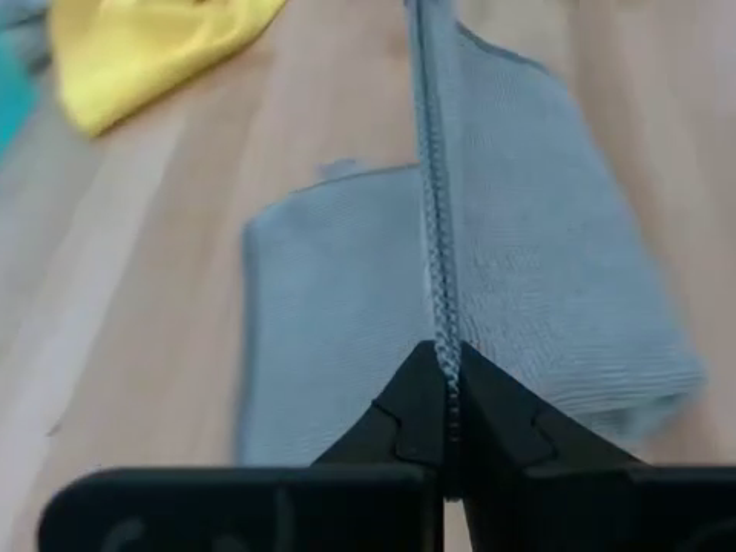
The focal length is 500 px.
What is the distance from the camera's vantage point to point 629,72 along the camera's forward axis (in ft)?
0.787

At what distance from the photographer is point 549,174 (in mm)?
200

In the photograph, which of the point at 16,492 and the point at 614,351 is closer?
the point at 614,351

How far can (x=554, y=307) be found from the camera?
0.519 ft

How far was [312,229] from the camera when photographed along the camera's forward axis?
0.772 feet

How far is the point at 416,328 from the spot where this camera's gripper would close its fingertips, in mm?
87

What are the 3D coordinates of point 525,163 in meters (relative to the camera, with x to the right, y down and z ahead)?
(0.067, -0.048, 0.208)

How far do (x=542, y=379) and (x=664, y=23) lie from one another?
22.2 centimetres

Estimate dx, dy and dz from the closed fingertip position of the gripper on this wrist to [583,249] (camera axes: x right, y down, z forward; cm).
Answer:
(5.8, -3.0, 6.1)

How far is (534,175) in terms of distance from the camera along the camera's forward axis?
201 mm

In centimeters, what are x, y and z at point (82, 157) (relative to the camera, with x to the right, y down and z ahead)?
(-16.7, -7.0, 30.1)

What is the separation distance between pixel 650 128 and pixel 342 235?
151 mm

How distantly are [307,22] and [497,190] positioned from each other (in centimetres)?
19.8

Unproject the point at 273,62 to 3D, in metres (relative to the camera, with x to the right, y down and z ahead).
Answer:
(-0.057, -0.130, 0.306)

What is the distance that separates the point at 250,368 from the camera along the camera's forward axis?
0.207 m

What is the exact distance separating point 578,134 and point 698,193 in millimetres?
56

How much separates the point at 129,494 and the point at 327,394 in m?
0.162

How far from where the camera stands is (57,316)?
0.800ft

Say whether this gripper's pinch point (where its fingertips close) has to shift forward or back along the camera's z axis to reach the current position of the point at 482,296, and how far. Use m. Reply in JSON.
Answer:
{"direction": "forward", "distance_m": 0.054}

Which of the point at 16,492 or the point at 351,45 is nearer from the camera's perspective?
the point at 16,492

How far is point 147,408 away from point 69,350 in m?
0.055

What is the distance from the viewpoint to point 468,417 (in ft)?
0.266

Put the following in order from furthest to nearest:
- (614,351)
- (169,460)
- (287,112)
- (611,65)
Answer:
(287,112), (611,65), (169,460), (614,351)

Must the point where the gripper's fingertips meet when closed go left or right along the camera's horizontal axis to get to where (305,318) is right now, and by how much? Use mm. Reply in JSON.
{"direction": "left", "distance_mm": 43}

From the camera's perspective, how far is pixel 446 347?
3.88 inches

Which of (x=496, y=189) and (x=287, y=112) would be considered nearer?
(x=496, y=189)

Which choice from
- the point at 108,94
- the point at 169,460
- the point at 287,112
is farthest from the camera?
the point at 108,94
